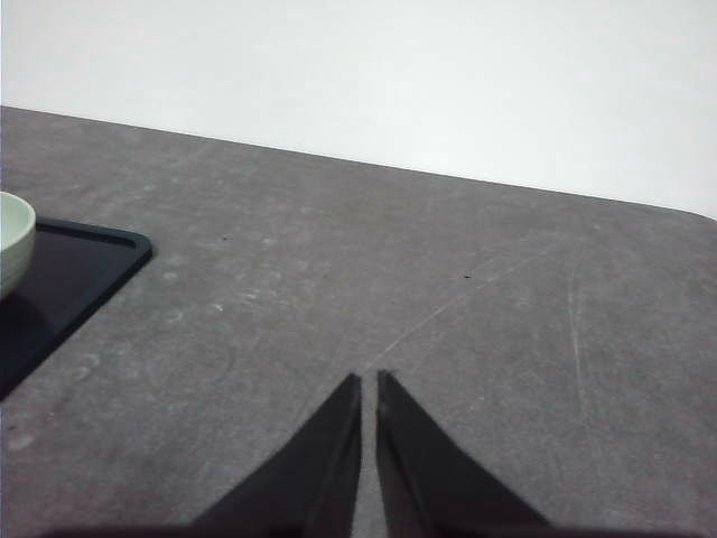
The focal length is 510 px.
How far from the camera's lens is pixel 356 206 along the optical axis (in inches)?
22.70

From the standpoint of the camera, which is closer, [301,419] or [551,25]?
[301,419]

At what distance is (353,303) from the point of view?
40.3cm

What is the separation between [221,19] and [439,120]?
1.008ft

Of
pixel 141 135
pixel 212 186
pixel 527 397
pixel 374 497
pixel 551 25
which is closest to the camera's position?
pixel 374 497

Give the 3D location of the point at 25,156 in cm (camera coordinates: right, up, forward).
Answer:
(-38.5, 12.5, 57.0)

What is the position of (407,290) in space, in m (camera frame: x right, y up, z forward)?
(0.033, -0.020, 0.432)

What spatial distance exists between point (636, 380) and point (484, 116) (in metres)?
0.42

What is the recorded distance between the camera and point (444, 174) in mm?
717

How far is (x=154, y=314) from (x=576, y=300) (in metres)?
0.35

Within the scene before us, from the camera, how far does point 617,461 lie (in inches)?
11.63

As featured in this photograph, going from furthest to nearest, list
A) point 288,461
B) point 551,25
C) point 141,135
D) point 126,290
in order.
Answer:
point 141,135
point 551,25
point 126,290
point 288,461

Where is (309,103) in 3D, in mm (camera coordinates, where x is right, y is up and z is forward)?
(-79, 222, 686)

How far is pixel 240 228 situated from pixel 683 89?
0.57m

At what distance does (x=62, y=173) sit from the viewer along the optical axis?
543mm

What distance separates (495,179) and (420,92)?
0.16 m

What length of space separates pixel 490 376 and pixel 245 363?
0.538 feet

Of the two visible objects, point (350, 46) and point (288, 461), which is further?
point (350, 46)

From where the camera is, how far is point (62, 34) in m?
0.67

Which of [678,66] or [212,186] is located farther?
[678,66]

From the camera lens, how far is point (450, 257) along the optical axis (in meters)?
0.50

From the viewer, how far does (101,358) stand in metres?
0.31

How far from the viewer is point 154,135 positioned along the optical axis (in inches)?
27.52
